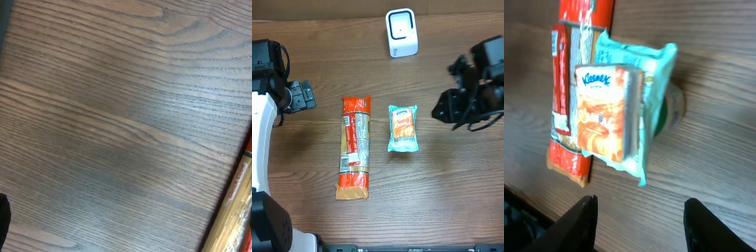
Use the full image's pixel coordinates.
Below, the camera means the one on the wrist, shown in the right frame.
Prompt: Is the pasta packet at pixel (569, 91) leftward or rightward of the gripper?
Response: left

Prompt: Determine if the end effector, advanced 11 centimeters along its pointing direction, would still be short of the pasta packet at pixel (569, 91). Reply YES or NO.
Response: YES

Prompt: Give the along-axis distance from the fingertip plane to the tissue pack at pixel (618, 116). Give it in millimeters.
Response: 84 millimeters

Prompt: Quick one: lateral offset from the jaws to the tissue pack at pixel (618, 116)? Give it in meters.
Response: left 0.017 meters

